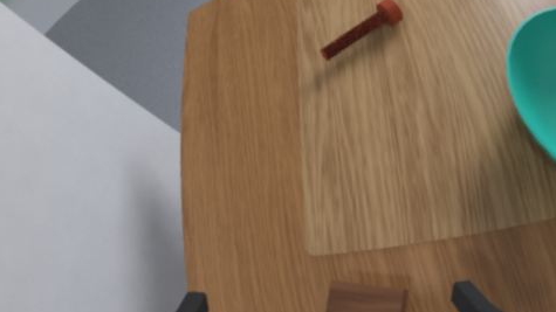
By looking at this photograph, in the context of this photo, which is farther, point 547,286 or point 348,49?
point 348,49

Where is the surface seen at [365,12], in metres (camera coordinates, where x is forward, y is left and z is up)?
(0.367, -0.102, 0.175)

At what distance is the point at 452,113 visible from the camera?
0.897 feet

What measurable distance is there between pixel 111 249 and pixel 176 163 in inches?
12.68

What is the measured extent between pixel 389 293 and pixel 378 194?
4.00 inches

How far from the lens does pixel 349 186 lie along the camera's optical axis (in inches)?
11.46

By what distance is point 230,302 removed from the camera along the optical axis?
298mm

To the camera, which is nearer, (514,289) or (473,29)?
(514,289)

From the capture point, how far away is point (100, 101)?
2.070 ft

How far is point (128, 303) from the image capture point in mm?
521

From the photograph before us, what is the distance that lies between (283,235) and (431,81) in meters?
0.205

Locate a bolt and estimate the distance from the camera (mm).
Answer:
(383,15), 327 mm

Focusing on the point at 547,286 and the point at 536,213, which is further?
the point at 536,213

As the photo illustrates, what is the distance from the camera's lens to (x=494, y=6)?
0.968 ft

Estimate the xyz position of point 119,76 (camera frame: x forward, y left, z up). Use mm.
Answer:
(2412, 1260, 635)

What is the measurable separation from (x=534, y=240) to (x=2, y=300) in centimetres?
60.0

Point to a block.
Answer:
(365, 310)

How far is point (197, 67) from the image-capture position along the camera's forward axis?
46.1 centimetres

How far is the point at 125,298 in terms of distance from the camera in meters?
0.521
